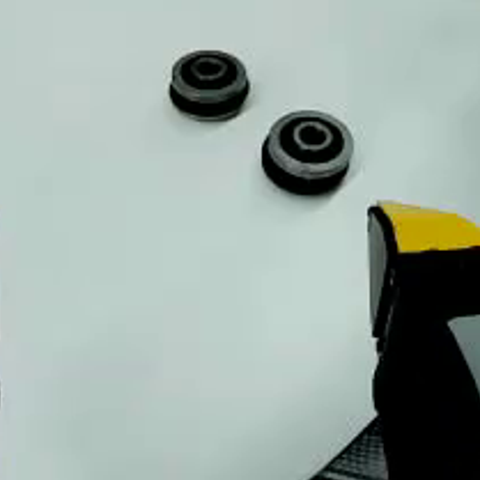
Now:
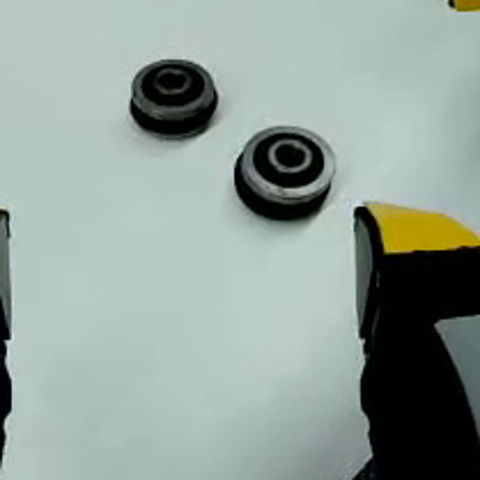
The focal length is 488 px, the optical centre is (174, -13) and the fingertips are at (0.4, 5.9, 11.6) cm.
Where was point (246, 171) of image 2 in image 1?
[273, 149]
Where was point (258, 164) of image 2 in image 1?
[284, 143]
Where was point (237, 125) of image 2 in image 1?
[266, 108]
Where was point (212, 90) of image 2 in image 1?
[244, 77]
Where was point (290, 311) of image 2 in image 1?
[308, 276]
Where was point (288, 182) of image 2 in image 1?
[310, 159]
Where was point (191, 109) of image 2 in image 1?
[225, 93]
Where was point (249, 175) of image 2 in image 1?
[275, 153]
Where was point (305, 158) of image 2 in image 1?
[326, 138]
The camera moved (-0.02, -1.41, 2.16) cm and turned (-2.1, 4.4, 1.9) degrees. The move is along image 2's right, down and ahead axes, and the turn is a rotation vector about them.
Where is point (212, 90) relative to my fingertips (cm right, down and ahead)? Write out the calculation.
Match in image 1: (244, 77)
Lens distortion: small
Without the rotation = (244, 77) rotated by (2.1, -4.4, -1.9) degrees = (208, 56)
Parallax in y = 56 − 90 = -34 px
Pixels from centre = 56 − (-13) = 69 px
Depth = (focal length × move down − pixels from centre × move ahead) / parallax = (488 × (-1.41) − 69 × 2.16) / (-34) = (-688.08 − 149.04) / (-34) = -837.12 / (-34) = 24.6 cm
Right of the camera = (x − centre x) × depth / focal length = (212 − 174) × 24.6 / 488 = 1.9 cm
Down from the camera = (y − centre y) × depth / focal length = (90 − (-13)) × 24.6 / 488 = 5.2 cm
Offset = (right, down, depth) − fingertips = (1.9, 5.2, 24.6) − (0.4, 5.9, 11.6) = (1.5, -0.7, 13.0) cm
Between the fingers? no
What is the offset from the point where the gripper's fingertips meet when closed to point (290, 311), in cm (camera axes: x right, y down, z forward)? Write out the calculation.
Match in image 1: (308, 276)
Lens distortion: too large to triangulate
Estimated depth ≈ 15.5 cm
Right of the camera ≈ 4.5 cm
Down from the camera ≈ 12.5 cm
Offset = (right, down, depth) − fingertips = (4.5, 12.5, 15.5) − (0.4, 5.9, 11.6) = (4.1, 6.6, 3.9) cm
Between the fingers? no
